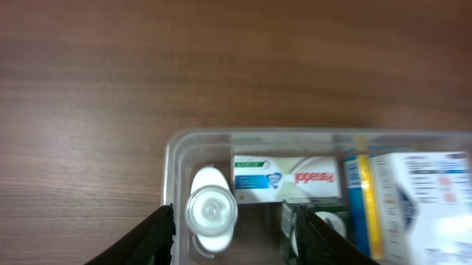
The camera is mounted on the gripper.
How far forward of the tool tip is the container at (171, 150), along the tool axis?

~9.1 centimeters

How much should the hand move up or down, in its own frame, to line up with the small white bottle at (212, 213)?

down by 2.9 centimeters

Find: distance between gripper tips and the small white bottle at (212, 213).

~4.5 centimeters

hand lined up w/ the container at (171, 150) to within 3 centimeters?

no

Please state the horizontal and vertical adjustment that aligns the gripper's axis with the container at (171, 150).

left by 5.0 centimeters, down by 2.2 centimeters

